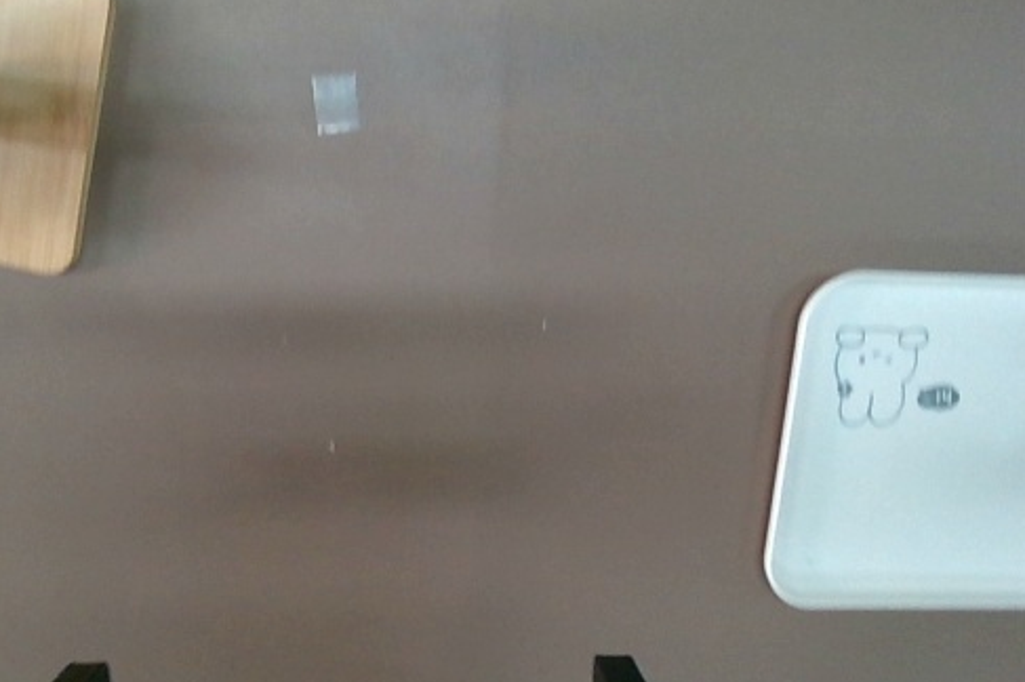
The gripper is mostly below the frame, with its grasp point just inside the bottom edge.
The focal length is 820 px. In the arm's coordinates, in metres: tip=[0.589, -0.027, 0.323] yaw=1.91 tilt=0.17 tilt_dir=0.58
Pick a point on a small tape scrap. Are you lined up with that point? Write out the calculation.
Small tape scrap: pixel (335, 102)
Where the gripper would land: (367, 337)
Offset right in the image ≈ -0.013 m
Offset up in the image ≈ 0.133 m
Image right, in the arm's axes = (cos(yaw), sin(yaw)) = (cos(1.91), sin(1.91)) = (-0.333, 0.943)
Image up, in the arm's axes = (-sin(yaw), cos(yaw)) = (-0.943, -0.333)
Move = offset right × image right + offset up × image up = -0.013 × (-0.333, 0.943) + 0.133 × (-0.943, -0.333) = (-0.121, -0.057) m
New position = tip + move = (0.589, -0.027) + (-0.121, -0.057) = (0.468, -0.084) m
Distance to move = √((-0.121)² + (-0.057)²) = 0.134 m
Lined up (within 0.02 m)? 0.134 ≥ 0.02, so no
